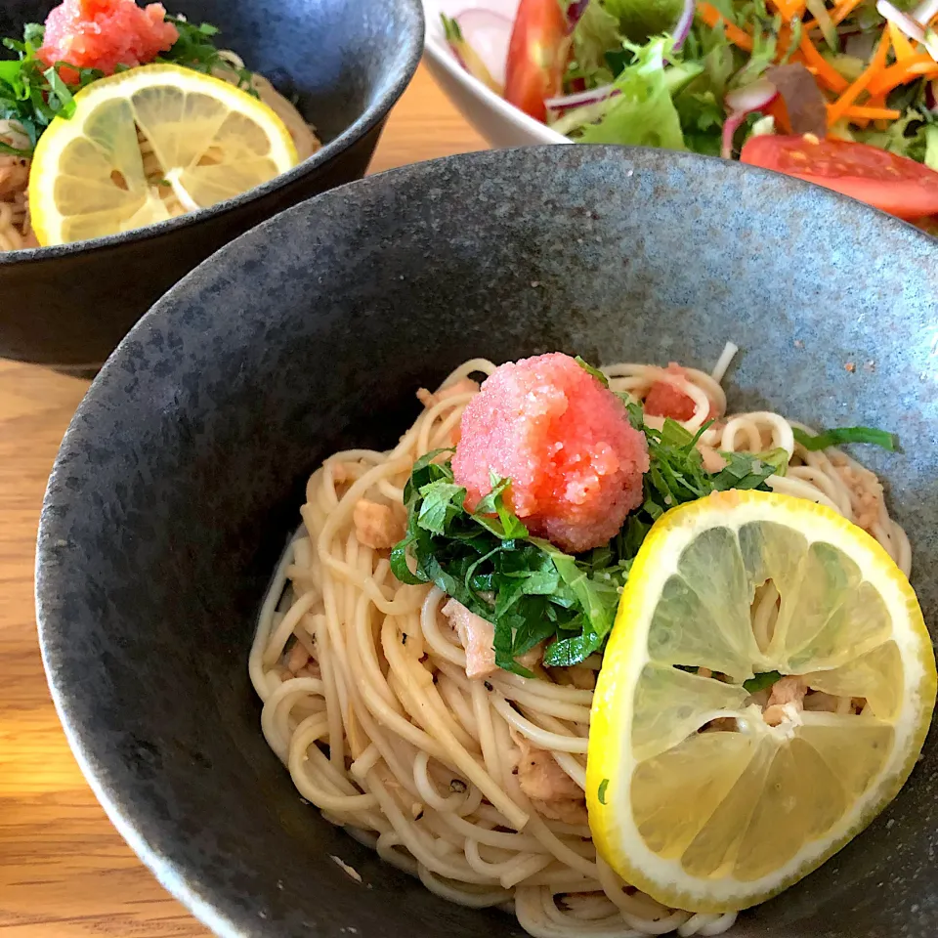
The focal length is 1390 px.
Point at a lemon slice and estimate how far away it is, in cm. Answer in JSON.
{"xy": [150, 152], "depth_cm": 29.1}
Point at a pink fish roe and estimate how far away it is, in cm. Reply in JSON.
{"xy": [554, 449], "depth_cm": 21.9}
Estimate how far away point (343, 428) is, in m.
0.262
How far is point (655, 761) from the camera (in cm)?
20.9
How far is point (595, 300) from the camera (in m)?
0.262
